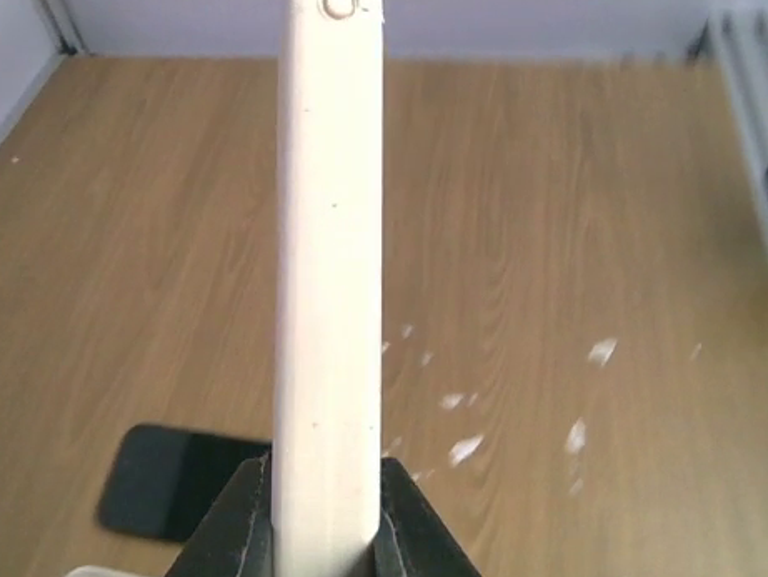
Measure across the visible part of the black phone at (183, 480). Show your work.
Real span ≈ 6.9 cm
Opposite edges: (174, 541), (191, 430)
Span in pixels = sqrt((191 - 174)^2 + (541 - 430)^2) = 112 px
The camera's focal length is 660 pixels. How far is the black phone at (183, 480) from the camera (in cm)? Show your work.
Distance = focal length * real span / span in pixels = 660 * 6.9 / 112 = 40.7 cm
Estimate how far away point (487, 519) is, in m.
0.39
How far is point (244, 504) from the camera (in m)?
0.08
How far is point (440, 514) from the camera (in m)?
0.39
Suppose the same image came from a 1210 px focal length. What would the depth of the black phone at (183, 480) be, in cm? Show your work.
Distance = focal length * real span / span in pixels = 1210 * 6.9 / 112 = 74.5 cm
